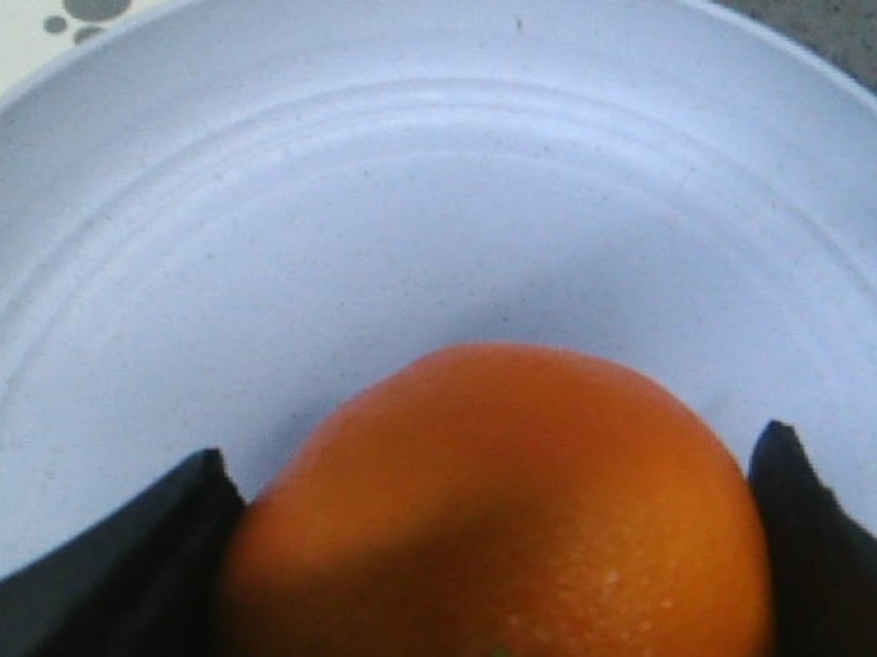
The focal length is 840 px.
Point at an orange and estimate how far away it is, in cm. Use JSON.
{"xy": [514, 524], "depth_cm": 8.7}
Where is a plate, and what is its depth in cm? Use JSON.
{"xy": [304, 180], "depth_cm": 17.9}
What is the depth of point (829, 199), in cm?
17.1
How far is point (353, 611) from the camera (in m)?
0.086
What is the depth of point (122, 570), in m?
0.082
